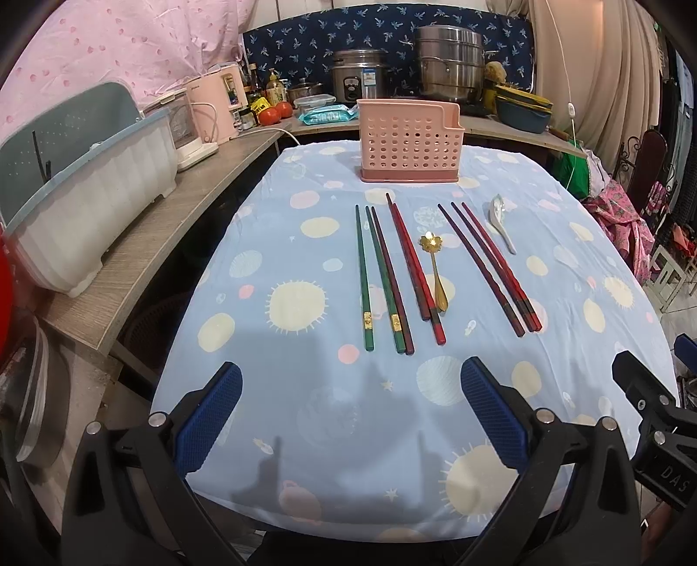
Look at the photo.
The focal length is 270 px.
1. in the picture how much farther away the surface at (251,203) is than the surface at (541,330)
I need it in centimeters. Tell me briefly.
In this image, the surface at (251,203) is behind the surface at (541,330) by roughly 21.1 centimetres.
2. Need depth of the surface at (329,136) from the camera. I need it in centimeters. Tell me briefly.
The range from the camera to the surface at (329,136) is 76.0 centimetres.
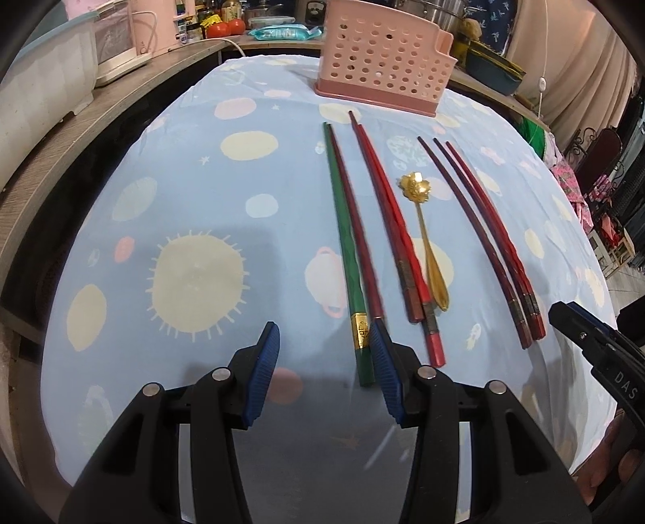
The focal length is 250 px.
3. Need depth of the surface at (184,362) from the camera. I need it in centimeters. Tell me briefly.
The range from the camera to the surface at (184,362) is 10.8 centimetres.
